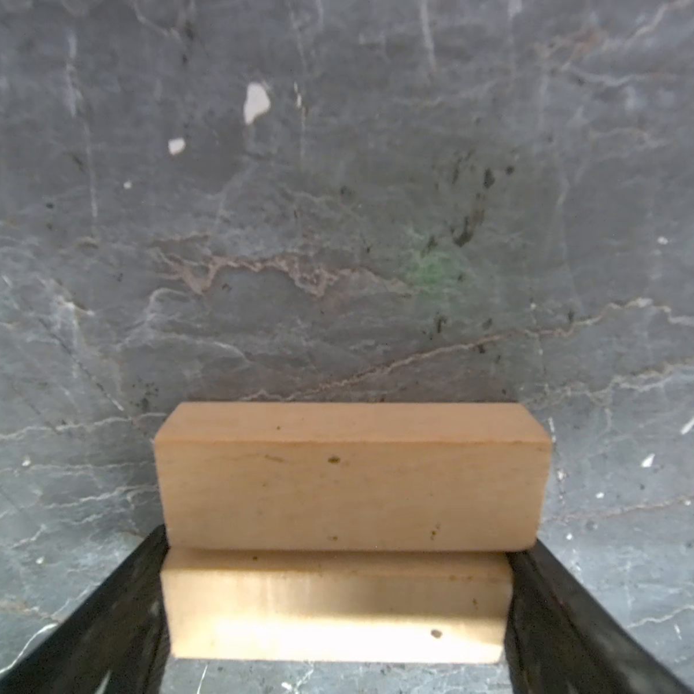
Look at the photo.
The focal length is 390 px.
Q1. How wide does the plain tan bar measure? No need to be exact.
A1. 23 millimeters.

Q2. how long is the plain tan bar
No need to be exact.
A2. 70 millimeters.

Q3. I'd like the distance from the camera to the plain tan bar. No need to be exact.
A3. 80 millimeters.

